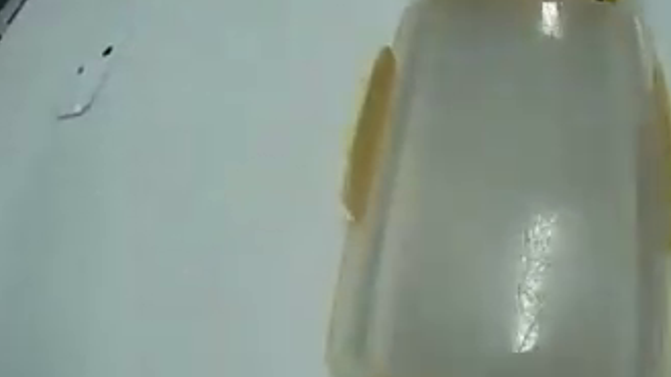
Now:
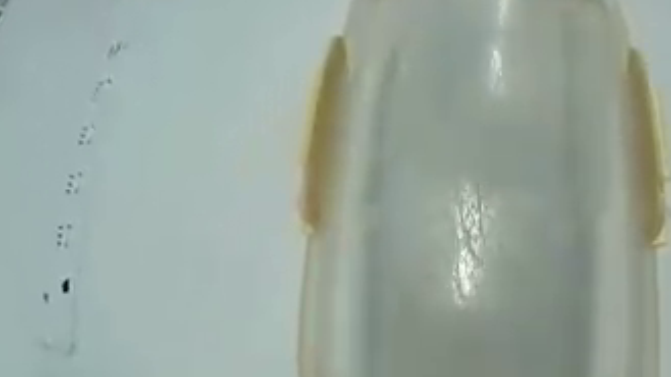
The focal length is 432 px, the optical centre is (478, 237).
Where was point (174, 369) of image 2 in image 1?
[199, 73]
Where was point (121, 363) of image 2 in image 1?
[138, 91]
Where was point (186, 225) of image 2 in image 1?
out of view
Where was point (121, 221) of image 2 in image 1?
out of view
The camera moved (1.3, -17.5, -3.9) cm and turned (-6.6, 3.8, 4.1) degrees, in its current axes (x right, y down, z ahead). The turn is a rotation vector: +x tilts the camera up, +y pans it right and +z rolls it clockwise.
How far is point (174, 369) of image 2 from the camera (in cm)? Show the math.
Match in image 1: (199, 73)
Lens distortion: too large to triangulate
Depth by eye ≈ 20.1 cm
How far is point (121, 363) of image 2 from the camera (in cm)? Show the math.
Match in image 1: (138, 91)
Lens distortion: too large to triangulate
Depth by eye ≈ 20.1 cm
